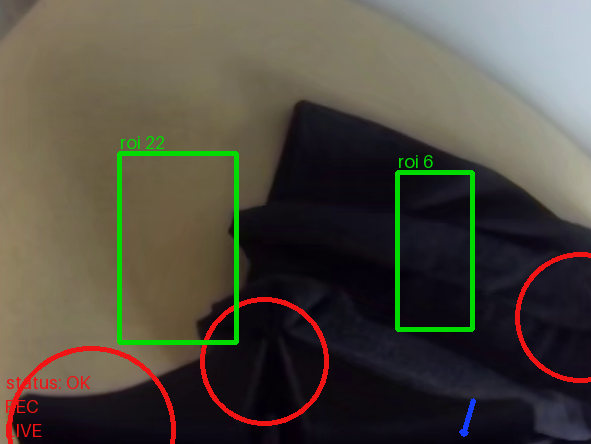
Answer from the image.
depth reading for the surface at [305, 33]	29.3 cm
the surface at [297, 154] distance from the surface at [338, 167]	2.9 cm
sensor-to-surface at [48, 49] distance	23.0 cm
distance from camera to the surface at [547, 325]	26.6 cm
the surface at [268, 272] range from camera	22.1 cm
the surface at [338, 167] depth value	25.0 cm
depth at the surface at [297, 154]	24.5 cm
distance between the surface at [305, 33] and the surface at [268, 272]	20.5 cm
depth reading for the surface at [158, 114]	23.5 cm
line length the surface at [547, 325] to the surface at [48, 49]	47.3 cm
